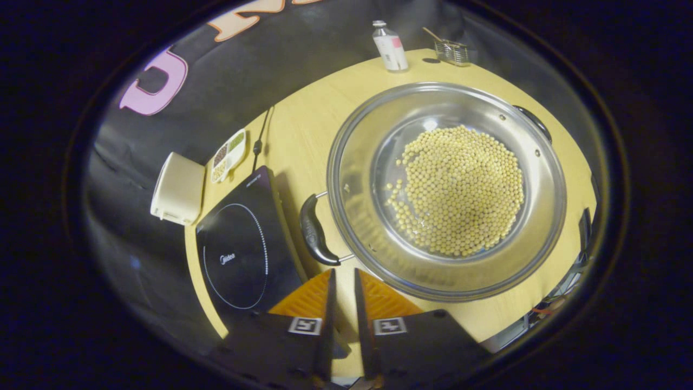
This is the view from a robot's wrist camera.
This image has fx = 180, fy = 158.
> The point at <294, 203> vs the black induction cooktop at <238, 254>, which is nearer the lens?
black induction cooktop at <238, 254>
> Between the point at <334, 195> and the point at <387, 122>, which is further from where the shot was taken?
point at <387, 122>
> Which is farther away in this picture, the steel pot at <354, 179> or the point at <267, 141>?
point at <267, 141>
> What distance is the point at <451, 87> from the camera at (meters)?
0.157
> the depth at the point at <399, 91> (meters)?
0.190
